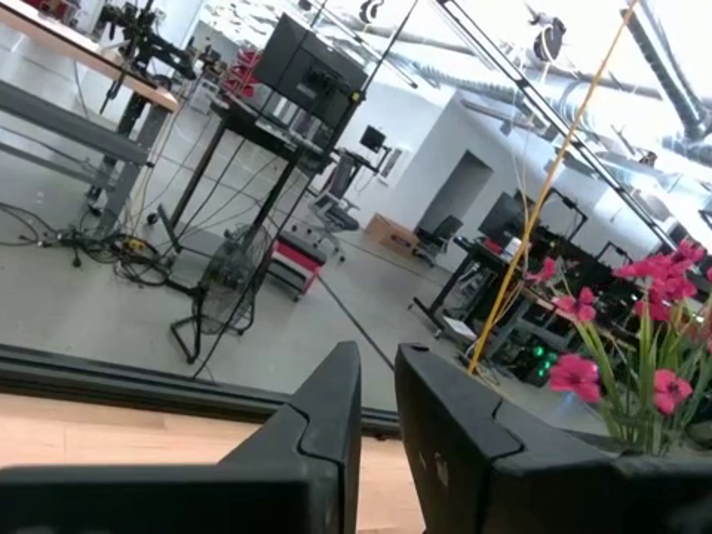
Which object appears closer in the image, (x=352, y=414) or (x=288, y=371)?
(x=352, y=414)

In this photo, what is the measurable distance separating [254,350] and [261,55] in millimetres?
1516

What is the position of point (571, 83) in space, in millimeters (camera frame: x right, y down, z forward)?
(1850, -1577, 4239)

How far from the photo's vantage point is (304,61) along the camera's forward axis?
8.363 ft

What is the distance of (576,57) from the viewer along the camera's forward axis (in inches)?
157.35

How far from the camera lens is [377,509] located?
0.429 m

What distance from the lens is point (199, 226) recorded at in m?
2.767

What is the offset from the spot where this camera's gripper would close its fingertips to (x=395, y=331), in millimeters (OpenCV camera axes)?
(290, 475, 3597)

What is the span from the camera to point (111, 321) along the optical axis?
5.885 ft

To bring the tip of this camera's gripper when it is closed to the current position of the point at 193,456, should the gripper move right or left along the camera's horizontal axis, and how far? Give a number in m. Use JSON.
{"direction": "left", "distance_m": 0.126}

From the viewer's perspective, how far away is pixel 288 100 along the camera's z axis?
101.74 inches

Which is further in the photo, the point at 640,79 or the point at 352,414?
the point at 640,79

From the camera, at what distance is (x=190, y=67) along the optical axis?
2.519m

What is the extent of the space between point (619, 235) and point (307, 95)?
3.481 m

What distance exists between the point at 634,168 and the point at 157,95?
4.192 m

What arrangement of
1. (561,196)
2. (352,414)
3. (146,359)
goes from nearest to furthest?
(352,414), (146,359), (561,196)

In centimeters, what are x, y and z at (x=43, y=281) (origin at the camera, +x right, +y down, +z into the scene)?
(-119.9, 5.4, 176.4)

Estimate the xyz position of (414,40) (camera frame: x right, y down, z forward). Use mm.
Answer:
(532, -2086, 4475)

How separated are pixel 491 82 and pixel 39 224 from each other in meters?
3.908

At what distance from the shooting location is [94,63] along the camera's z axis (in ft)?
6.490

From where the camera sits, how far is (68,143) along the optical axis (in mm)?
2349

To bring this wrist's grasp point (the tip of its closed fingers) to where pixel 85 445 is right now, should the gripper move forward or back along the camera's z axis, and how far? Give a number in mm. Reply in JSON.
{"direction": "forward", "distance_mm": 193}

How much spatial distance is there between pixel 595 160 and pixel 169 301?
400.8 cm

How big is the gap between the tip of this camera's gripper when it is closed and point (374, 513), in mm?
369

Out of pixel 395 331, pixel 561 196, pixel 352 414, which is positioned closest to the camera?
pixel 352 414

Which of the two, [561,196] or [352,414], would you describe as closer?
[352,414]

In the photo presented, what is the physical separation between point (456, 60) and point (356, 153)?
1.236m
